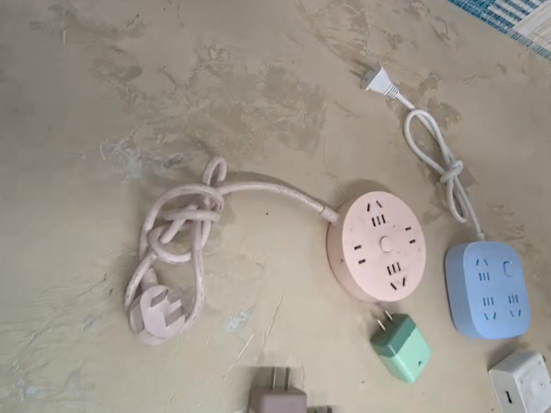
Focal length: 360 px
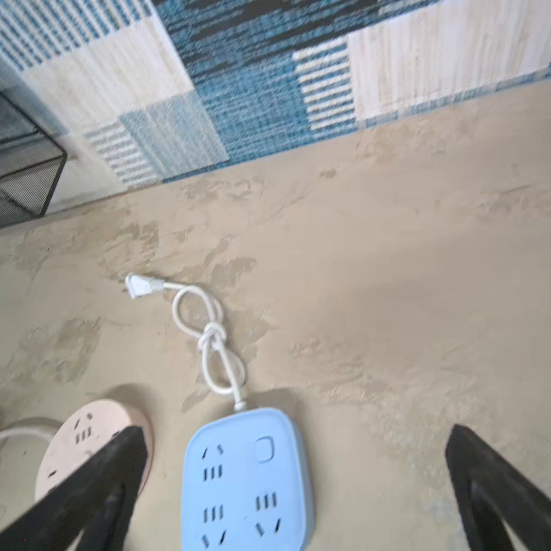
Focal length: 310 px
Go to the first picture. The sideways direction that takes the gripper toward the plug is right.
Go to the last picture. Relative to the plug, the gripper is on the right.
